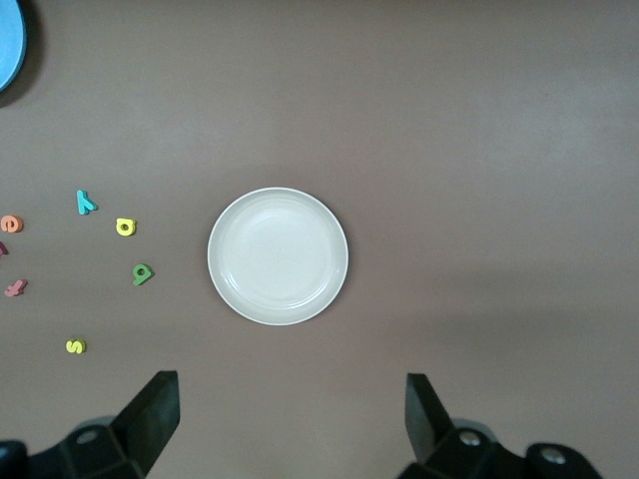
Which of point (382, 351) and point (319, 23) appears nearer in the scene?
point (319, 23)

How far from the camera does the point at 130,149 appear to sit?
55.5cm

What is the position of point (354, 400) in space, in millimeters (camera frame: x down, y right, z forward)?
(249, 51, 600)

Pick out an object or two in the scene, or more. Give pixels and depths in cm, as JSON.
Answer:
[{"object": "beige plate", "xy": [279, 256], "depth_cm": 56.6}]

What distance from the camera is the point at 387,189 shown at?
55.6 centimetres

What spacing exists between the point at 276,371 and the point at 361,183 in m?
0.315

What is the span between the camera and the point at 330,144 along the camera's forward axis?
0.549 metres

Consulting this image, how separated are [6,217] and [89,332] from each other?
208 mm

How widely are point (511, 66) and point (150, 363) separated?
68.9 cm

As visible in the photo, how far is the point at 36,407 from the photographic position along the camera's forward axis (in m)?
0.612

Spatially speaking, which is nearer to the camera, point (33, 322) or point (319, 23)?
point (319, 23)

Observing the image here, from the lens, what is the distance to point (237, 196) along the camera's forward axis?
1.841ft

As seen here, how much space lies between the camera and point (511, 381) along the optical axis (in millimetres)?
591

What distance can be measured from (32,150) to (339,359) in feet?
1.804

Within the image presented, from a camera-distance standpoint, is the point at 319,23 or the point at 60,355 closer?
the point at 319,23

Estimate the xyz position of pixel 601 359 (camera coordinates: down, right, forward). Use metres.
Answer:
(0.181, 0.427, 0.584)

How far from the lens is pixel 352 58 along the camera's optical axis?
1.750 feet

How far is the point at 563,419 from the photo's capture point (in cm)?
59.7
